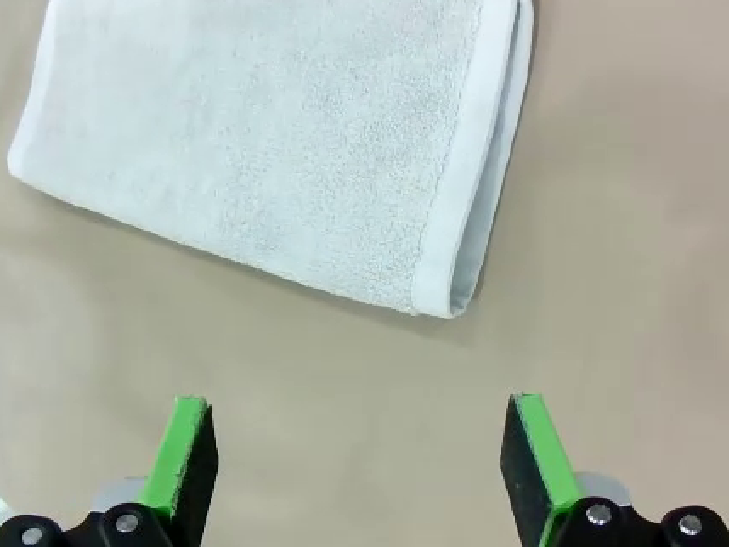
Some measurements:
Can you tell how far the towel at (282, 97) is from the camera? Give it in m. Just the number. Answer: 0.321
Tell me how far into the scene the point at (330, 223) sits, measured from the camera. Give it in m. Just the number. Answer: 0.317
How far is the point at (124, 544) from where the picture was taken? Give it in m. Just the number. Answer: 0.090
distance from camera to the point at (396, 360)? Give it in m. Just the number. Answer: 0.310
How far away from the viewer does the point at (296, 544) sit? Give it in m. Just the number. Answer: 0.358
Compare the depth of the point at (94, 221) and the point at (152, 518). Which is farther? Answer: point at (94, 221)
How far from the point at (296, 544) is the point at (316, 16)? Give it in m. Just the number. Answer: 0.310
